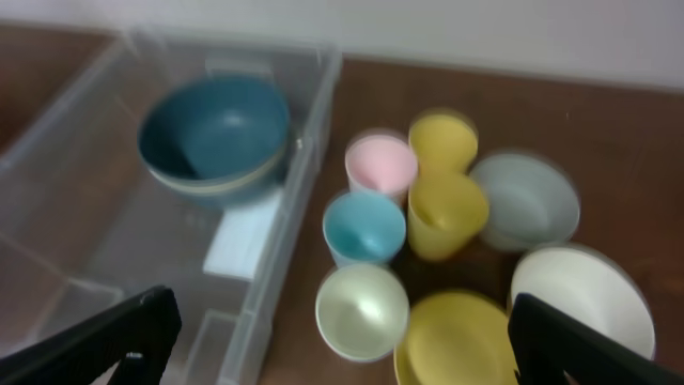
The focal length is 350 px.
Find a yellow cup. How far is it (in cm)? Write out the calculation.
Pixel: (447, 201)
Opposite edges: (447, 173), (447, 258)
Apparent size = 258 − 173 = 85 px
Real size ≈ 9.0 cm
Depth = focal length × real size / apparent size = 350 × 9.0 / 85 = 37.1 cm
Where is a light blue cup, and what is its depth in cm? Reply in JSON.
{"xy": [364, 222], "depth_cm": 37.9}
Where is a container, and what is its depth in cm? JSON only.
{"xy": [105, 236], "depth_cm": 41.3}
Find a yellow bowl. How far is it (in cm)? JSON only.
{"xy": [454, 351], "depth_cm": 33.7}
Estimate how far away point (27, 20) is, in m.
0.685
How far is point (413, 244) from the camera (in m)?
0.385
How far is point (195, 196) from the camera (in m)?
0.363
